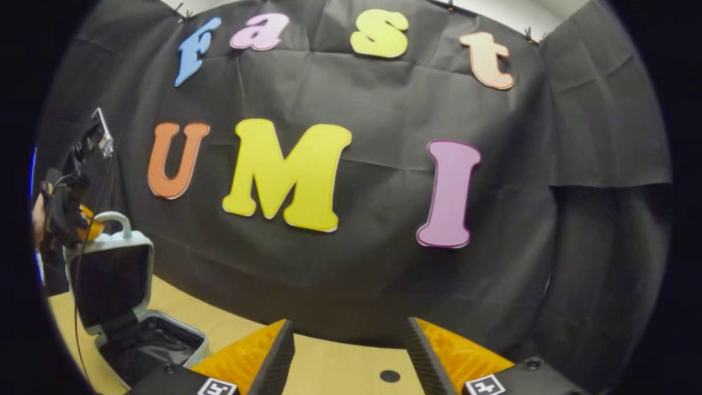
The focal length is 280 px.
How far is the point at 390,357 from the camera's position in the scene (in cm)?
67.0

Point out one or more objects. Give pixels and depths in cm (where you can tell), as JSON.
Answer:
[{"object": "lid", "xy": [112, 277]}, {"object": "wooden table", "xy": [351, 394], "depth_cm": 47.9}]

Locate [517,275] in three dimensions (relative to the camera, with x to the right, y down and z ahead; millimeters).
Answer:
(490, 245, 674)

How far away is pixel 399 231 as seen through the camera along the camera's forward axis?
0.68m

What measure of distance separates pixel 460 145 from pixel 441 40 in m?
0.41

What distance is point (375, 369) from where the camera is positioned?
600mm

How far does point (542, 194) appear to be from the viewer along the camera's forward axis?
0.69m

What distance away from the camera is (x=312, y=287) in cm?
70.6

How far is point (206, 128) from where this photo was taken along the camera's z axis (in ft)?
2.42

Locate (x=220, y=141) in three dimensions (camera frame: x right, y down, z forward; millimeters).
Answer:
(-383, -196, 742)

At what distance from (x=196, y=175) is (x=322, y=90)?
464 mm

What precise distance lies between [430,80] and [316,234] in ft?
1.90

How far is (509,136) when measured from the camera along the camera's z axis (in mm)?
683

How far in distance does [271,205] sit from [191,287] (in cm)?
44.3

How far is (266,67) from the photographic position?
0.72 m
